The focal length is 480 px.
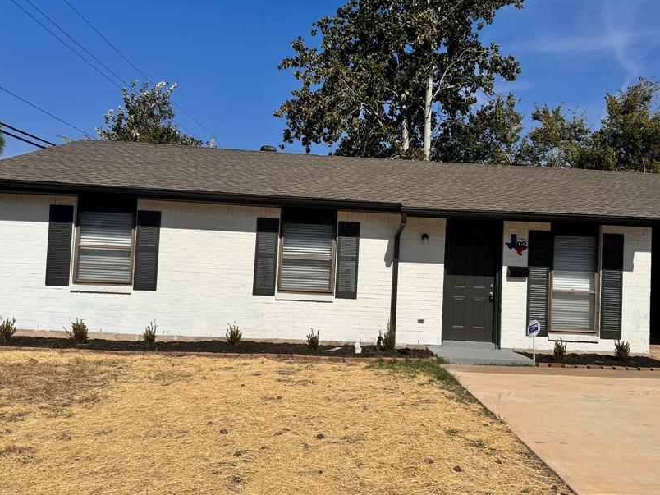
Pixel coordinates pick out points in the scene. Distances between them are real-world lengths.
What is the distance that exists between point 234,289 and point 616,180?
10534 millimetres

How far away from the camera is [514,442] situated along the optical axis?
4.65m

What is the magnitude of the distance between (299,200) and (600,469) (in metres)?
6.84

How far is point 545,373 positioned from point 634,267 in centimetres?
358

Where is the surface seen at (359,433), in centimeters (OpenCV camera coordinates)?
(30, 188, 486)

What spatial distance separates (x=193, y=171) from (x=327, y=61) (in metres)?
14.5

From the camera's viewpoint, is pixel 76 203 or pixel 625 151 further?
pixel 625 151

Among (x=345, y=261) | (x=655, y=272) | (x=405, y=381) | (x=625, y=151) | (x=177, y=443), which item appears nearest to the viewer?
(x=177, y=443)

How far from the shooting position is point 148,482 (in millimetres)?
3787

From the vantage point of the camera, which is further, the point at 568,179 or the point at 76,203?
the point at 568,179

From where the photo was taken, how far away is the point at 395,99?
24283mm

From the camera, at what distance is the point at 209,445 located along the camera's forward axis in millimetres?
4551

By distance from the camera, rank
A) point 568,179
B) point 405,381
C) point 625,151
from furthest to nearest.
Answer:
1. point 625,151
2. point 568,179
3. point 405,381

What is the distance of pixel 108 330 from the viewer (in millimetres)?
9824

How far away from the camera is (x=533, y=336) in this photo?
8.61 metres

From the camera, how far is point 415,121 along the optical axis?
83.1 ft

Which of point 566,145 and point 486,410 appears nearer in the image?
point 486,410

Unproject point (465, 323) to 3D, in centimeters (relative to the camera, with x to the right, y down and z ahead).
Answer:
(282, 157, 986)

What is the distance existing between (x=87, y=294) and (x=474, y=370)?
7529mm

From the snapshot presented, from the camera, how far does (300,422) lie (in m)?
5.21

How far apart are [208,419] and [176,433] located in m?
0.48

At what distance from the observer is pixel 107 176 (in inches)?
400

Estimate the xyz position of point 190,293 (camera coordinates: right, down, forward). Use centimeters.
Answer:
(-278, 92, 986)
